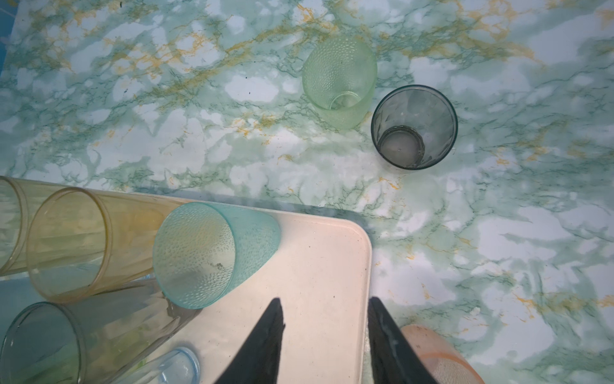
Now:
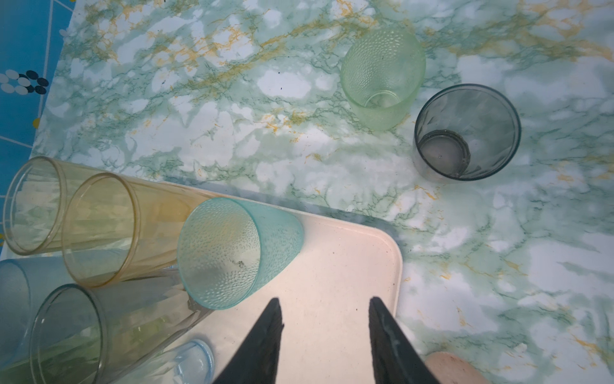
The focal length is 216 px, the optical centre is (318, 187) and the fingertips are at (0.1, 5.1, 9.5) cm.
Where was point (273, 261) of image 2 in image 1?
[249, 258]
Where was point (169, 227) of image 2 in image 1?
[142, 236]
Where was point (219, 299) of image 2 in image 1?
[198, 300]
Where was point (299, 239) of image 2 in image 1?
[275, 236]
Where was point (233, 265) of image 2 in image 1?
[212, 267]
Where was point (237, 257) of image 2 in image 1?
[215, 259]
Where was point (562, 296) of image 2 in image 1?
[505, 262]
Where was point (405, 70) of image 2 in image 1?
[362, 73]
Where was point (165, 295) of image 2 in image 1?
[143, 304]
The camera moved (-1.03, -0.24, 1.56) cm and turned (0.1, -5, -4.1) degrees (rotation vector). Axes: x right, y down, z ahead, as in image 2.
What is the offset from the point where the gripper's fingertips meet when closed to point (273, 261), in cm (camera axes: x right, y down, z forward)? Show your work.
Match in image 1: (249, 258)
Lens distortion: small
Without the rotation = (249, 258) rotated by (-0.1, 5, 4.1) degrees = (264, 252)
Parallax in x = 264 - 273 = -9 px, too small to triangulate
Estimated depth ≈ 17.7 cm
Right of the camera ≈ -3.7 cm
Down from the camera ≈ 5.7 cm
Offset = (right, down, depth) - fingertips = (-3.7, 5.7, 17.7) - (0.1, 5.1, 9.5) = (-3.8, 0.6, 8.2) cm
Between the fingers? no
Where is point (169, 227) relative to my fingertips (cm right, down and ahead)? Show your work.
Match in image 1: (142, 236)
Lens distortion: small
Without the rotation = (142, 236) rotated by (-0.1, 5, 4.1) degrees = (169, 222)
Parallax in y = 222 - 227 = -5 px, too small to triangulate
Estimated depth ≈ 18.6 cm
Right of the camera ≈ -13.0 cm
Down from the camera ≈ 3.2 cm
Offset = (right, down, depth) - fingertips = (-13.0, 3.2, 18.6) - (0.1, 5.1, 9.5) = (-13.1, -1.9, 9.1) cm
Between the fingers? no
